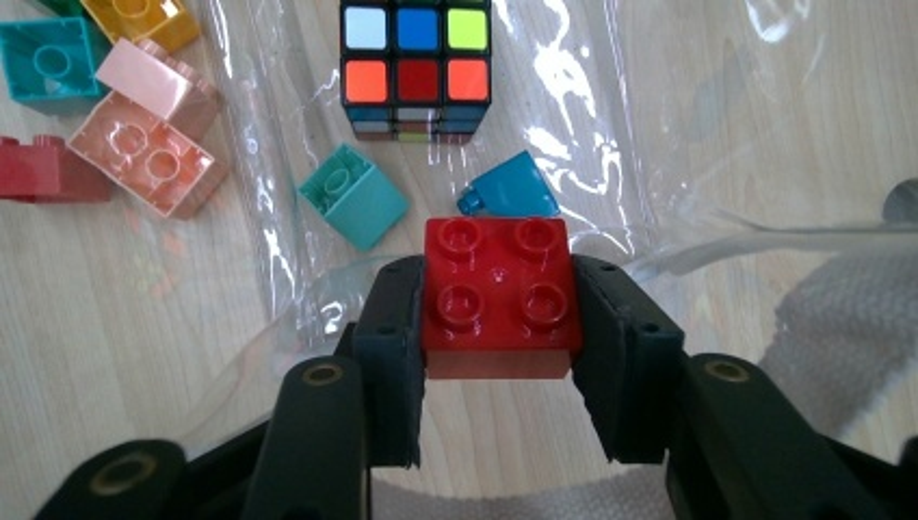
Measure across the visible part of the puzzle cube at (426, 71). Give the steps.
Actual size: about 5.4 cm
Edge pixels: (341, 71), (490, 71)
Apparent size = 490 - 341 = 149 px
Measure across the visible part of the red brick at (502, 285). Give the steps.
Actual size: about 3.5 cm
Edge pixels: (502, 217), (502, 378)
Apparent size = 378 - 217 = 161 px
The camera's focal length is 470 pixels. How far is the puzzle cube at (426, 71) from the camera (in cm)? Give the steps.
Distance from the camera = focal length * actual size / apparent size = 470 * 5.4 / 149 = 17.0 cm
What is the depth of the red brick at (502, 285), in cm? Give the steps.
Distance from the camera = focal length * actual size / apparent size = 470 * 3.5 / 161 = 10.2 cm
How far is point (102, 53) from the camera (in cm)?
19.3
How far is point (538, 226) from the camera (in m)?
0.103
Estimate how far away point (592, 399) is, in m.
0.084
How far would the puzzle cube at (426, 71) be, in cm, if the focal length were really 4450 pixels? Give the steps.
Distance from the camera = focal length * actual size / apparent size = 4450 * 5.4 / 149 = 161.3 cm
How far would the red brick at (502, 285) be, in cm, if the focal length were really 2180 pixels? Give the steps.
Distance from the camera = focal length * actual size / apparent size = 2180 * 3.5 / 161 = 47.4 cm
